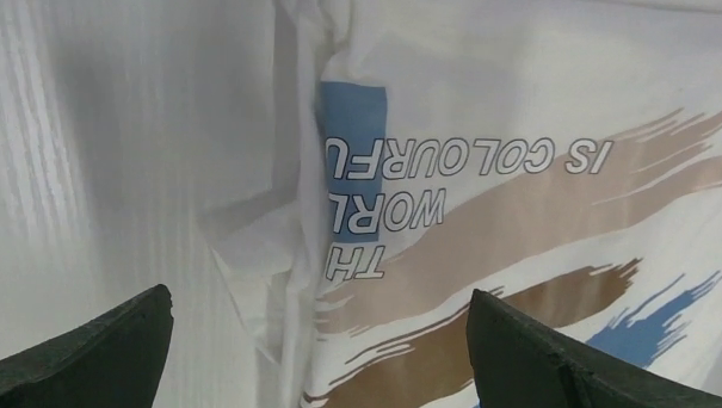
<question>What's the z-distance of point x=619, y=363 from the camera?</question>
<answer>97 millimeters</answer>
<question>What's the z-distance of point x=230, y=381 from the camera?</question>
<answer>213 millimeters</answer>
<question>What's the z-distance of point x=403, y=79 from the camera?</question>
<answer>170 millimeters</answer>
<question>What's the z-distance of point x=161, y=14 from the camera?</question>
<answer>157 millimeters</answer>
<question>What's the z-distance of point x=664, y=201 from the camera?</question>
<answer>219 millimeters</answer>
